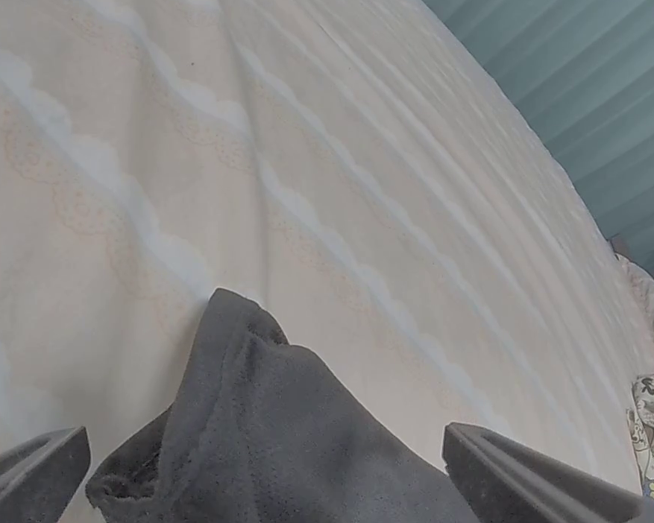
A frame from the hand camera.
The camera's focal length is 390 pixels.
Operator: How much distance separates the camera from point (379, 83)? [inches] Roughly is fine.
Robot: about 14 in
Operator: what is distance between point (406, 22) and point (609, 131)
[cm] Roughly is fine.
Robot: about 116 cm
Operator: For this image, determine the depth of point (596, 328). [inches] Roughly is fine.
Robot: about 22 in
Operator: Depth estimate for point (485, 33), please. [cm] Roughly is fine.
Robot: about 123 cm
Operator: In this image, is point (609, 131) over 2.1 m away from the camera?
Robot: no
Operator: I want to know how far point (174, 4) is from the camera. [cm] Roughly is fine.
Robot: about 21 cm
